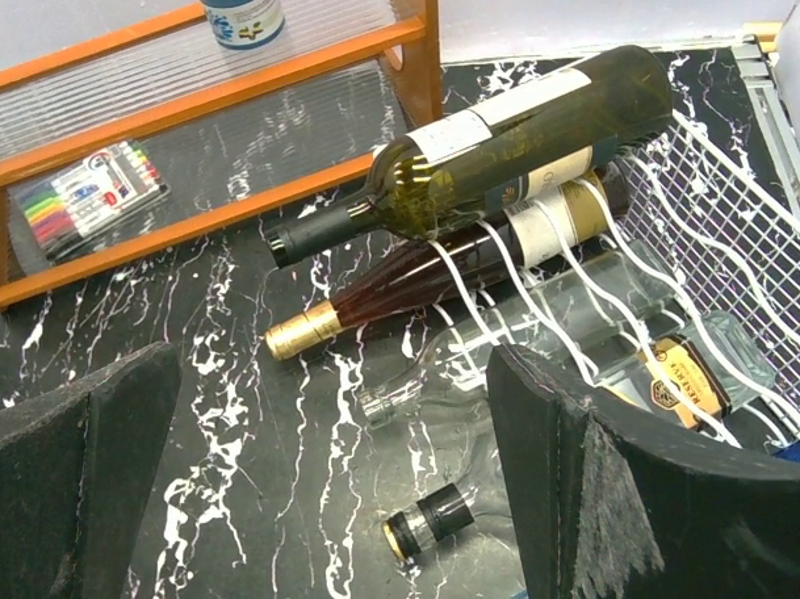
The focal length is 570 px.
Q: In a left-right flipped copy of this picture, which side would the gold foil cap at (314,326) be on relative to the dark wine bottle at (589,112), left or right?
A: right
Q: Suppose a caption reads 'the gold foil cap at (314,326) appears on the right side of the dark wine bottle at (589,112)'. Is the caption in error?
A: yes
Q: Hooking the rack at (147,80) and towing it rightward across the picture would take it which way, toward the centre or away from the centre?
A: toward the centre
